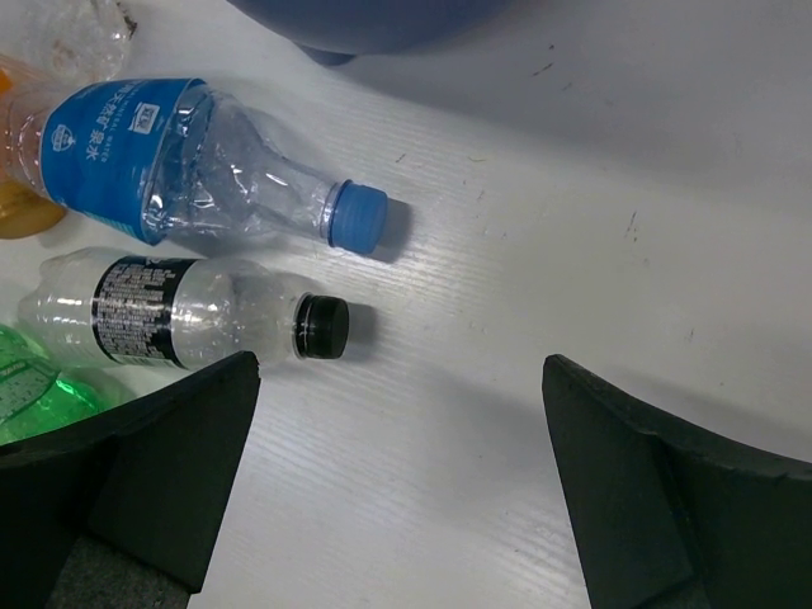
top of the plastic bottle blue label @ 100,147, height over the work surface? Around 5.4 centimeters.
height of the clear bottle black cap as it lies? Around 3.6 centimeters.
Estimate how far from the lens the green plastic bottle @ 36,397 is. Around 25.5 centimeters.
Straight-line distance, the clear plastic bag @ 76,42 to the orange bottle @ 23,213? Around 11.2 centimeters.
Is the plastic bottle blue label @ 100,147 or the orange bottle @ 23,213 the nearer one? The plastic bottle blue label.
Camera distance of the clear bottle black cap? Around 22.7 centimeters.
